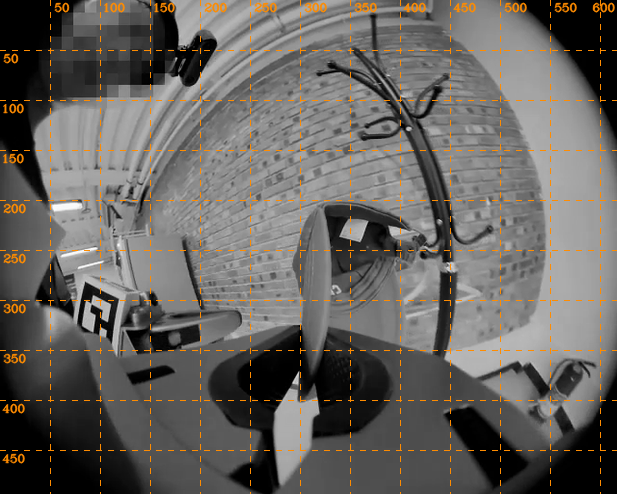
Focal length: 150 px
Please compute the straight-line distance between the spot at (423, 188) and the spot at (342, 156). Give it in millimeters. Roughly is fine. It comes to 400 millimetres.
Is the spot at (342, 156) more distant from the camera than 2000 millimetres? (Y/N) N.
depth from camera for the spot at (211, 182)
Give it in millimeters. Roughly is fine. The camera is 948 millimetres from the spot at (211, 182).
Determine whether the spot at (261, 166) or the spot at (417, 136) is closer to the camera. The spot at (417, 136), it seems.
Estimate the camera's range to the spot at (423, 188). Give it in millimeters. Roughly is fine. It's roughly 510 millimetres from the lens.
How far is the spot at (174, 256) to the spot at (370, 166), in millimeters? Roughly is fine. It's about 1611 millimetres.
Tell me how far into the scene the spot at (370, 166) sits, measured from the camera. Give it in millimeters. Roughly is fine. About 579 millimetres.
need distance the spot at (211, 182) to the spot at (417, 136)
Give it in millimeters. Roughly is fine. They're about 1250 millimetres apart.
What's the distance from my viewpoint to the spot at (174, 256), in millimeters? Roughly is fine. Depth: 1042 millimetres.
